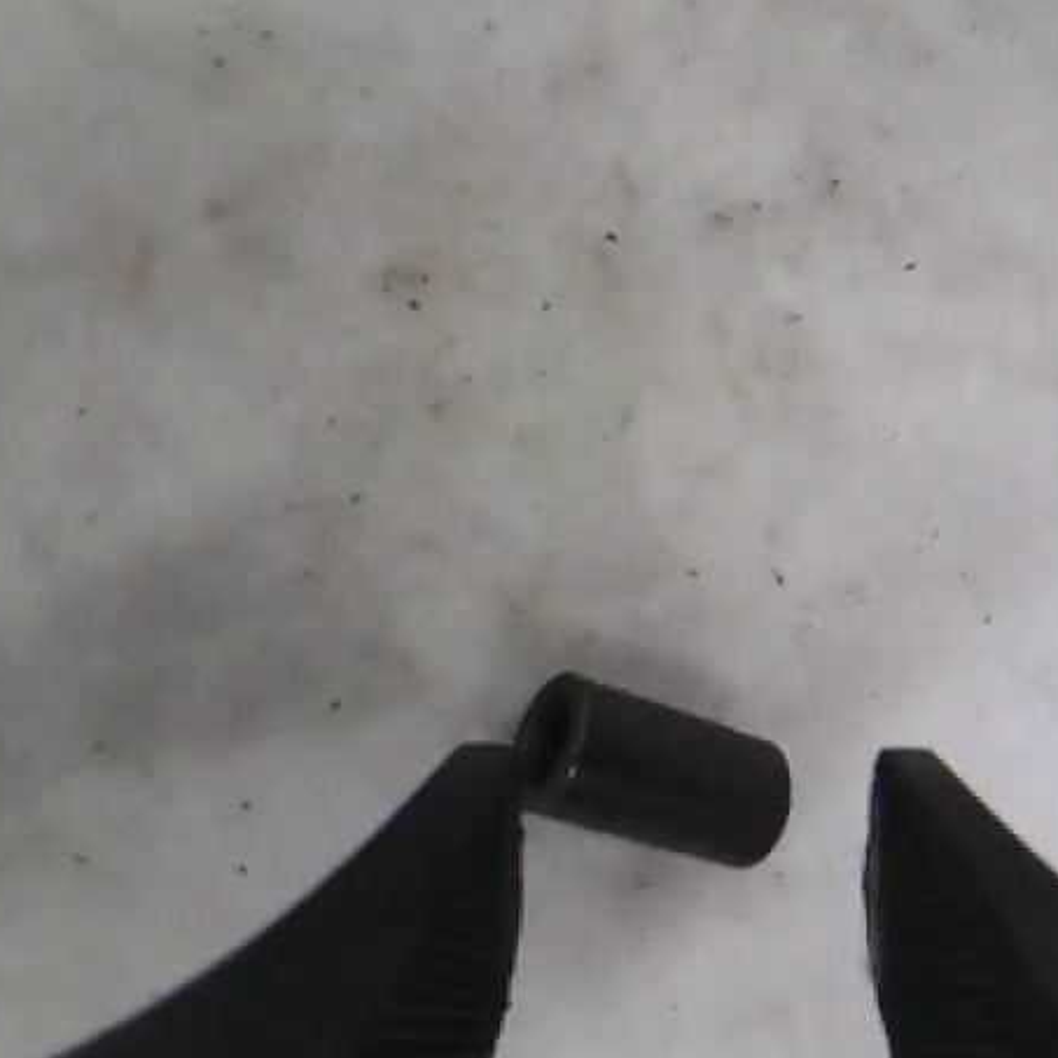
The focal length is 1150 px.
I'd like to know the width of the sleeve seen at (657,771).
1.7 centimetres

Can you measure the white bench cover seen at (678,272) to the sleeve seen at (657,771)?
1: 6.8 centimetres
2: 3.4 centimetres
1

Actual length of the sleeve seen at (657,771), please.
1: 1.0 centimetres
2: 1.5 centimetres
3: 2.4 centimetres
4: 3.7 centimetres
4

